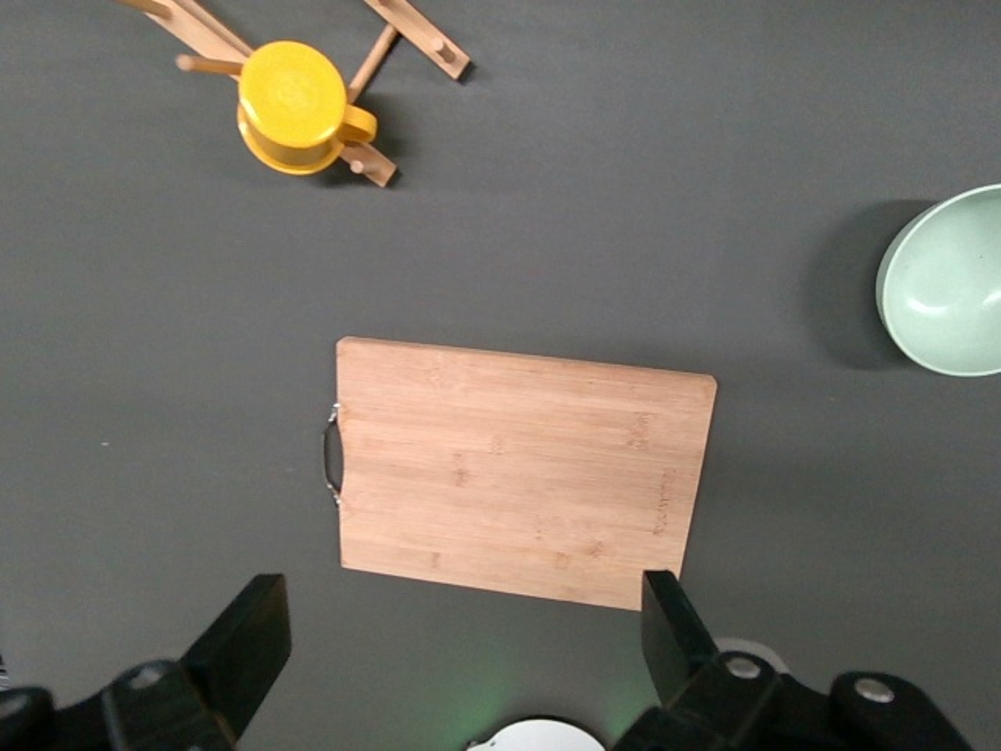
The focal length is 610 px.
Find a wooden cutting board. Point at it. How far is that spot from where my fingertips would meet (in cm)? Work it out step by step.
Where the fingertips would meet: at (467, 611), depth ≈ 16.4 cm
Wooden cutting board: at (505, 473), depth ≈ 55.5 cm
Ahead = object depth - fingertip depth = 55.5 - 16.4 = 39.1 cm
Right of the fingertips ≈ 1.1 cm
Down from the fingertips ≈ 2.1 cm
Distance = sqrt(ahead^2 + right^2 + down^2) = sqrt(39.1^2 + 1.1^2 + 2.1^2) = 39.2 cm
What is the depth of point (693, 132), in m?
0.46
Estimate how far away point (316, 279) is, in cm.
53.5
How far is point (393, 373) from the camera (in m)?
0.54
